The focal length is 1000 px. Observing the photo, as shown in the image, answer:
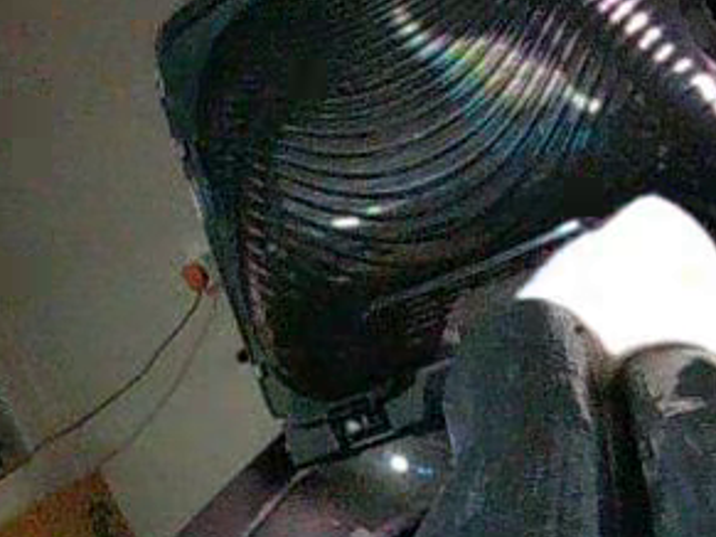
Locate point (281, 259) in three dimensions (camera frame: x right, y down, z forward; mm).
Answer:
(-61, -7, 860)

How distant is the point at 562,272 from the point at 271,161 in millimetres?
751

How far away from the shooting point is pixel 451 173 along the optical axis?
76.2 cm

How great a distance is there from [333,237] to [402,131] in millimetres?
108

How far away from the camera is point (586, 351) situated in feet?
0.284

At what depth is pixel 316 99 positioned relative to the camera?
81.5cm

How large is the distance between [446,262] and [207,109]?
0.256 metres

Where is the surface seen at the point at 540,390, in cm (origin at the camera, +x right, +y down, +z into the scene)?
(1.4, 1.0, 7.8)

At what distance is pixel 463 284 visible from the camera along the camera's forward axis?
79.3 cm

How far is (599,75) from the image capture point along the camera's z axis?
2.297ft

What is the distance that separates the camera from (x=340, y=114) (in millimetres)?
803

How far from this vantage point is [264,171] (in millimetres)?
854

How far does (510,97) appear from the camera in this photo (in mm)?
730

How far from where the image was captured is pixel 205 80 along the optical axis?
89.0 cm

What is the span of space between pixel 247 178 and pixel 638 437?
31.63 inches

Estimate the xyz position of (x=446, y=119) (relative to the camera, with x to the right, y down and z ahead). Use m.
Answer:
(0.068, -0.112, 0.756)
